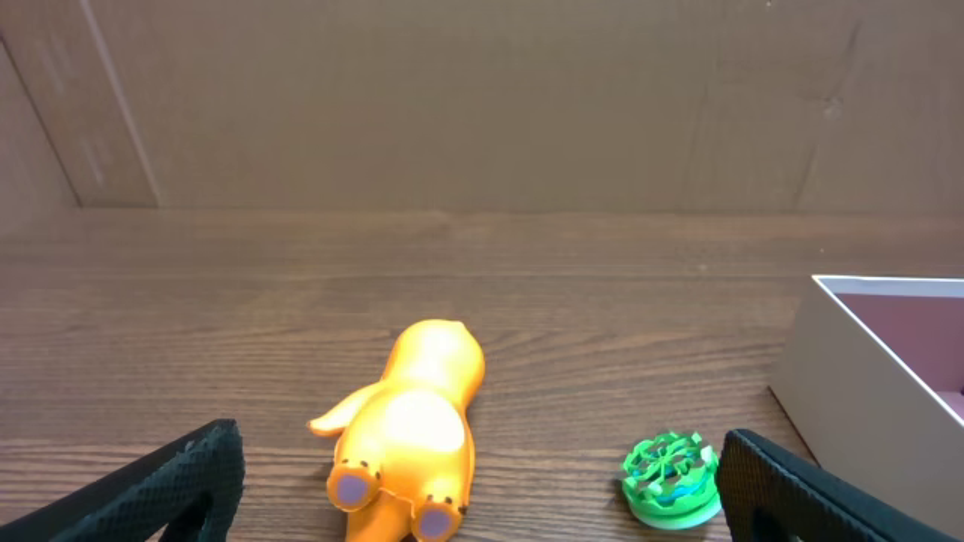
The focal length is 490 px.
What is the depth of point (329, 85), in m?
0.54
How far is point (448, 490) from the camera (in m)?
0.21
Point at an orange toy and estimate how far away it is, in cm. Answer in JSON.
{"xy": [399, 481], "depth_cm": 21.7}
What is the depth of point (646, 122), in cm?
55.7
